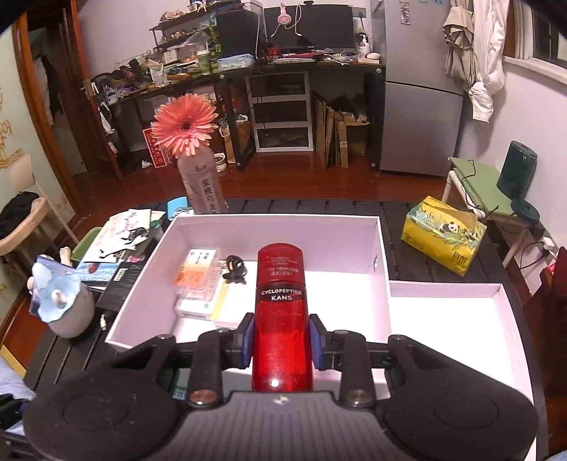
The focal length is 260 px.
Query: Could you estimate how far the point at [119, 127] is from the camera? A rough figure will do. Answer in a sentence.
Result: The camera sees the point at [119, 127] at a depth of 75 inches.
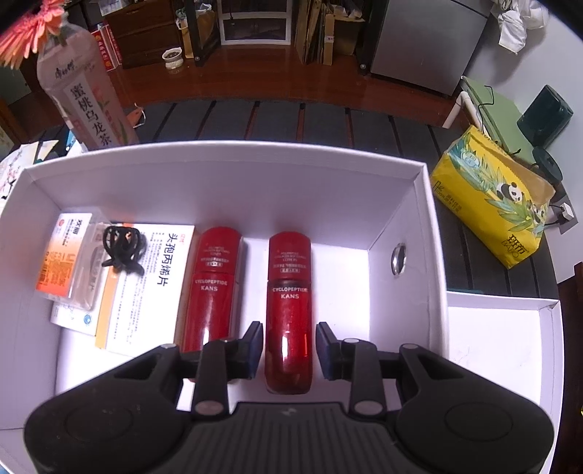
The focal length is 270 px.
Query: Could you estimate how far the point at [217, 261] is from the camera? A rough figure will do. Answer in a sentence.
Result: The camera sees the point at [217, 261] at a depth of 7 inches.
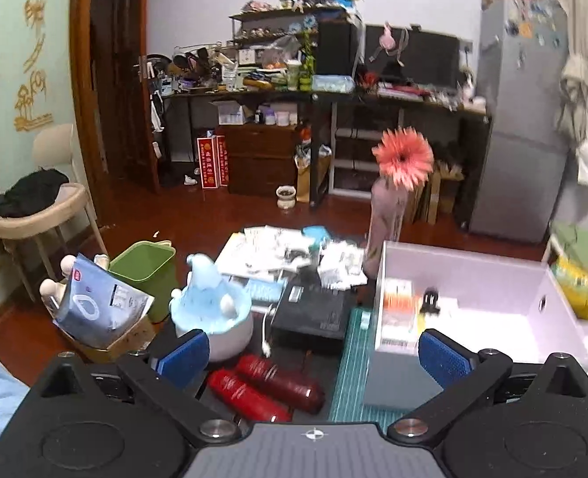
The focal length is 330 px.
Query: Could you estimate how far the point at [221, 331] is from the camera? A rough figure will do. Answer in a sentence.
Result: The camera sees the point at [221, 331] at a depth of 15 inches.
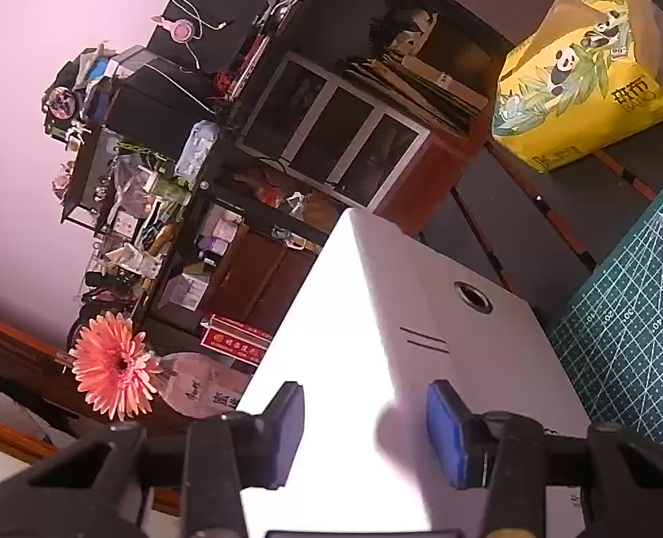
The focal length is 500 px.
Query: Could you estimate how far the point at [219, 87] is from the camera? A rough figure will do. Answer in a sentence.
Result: The camera sees the point at [219, 87] at a depth of 70 inches.
